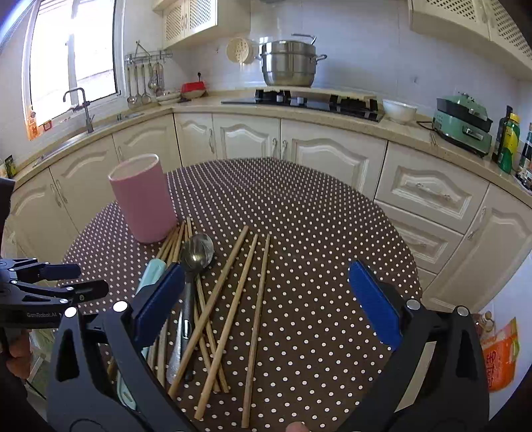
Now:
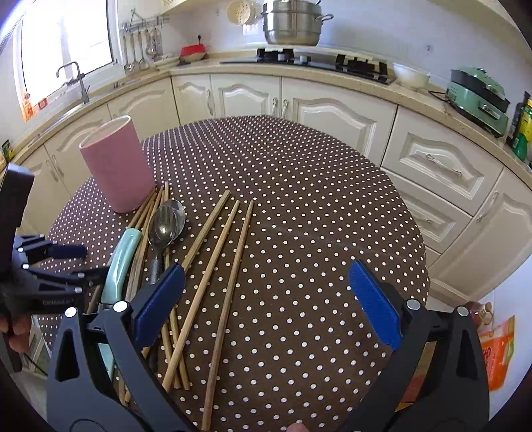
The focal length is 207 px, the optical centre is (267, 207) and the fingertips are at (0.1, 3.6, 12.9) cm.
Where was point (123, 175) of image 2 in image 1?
[152, 210]
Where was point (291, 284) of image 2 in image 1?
[308, 299]
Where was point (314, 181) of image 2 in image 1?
[319, 216]
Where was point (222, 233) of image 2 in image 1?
[246, 261]
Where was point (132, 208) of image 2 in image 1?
[157, 239]
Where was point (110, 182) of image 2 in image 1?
[136, 215]
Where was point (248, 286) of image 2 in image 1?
[273, 303]
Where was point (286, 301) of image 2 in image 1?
[305, 312]
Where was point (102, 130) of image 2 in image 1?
[128, 164]
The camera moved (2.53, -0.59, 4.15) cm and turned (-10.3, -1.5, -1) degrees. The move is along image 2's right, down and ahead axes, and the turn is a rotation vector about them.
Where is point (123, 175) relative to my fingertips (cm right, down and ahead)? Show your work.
In image 1: (152, 210)
Lens distortion: too large to triangulate
Depth by eye ≈ 19.2 cm
Right of the camera ≈ -16.5 cm
Down from the camera ≈ -3.6 cm
Offset = (right, down, depth) - fingertips = (-16.5, -3.6, 19.2) - (0.1, 3.6, 12.9) = (-16.6, -7.2, 6.3) cm
If I closed now, would that point be between the fingertips? no
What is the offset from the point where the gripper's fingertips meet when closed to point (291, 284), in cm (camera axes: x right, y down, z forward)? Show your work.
In image 1: (308, 299)
Lens distortion: too large to triangulate
Depth by eye ≈ 15.9 cm
Right of the camera ≈ 2.0 cm
Down from the camera ≈ 6.3 cm
Offset = (right, down, depth) - fingertips = (2.0, 6.3, 15.9) - (0.1, 3.6, 12.9) = (1.9, 2.7, 3.0) cm
If I closed now, would that point be between the fingertips? no
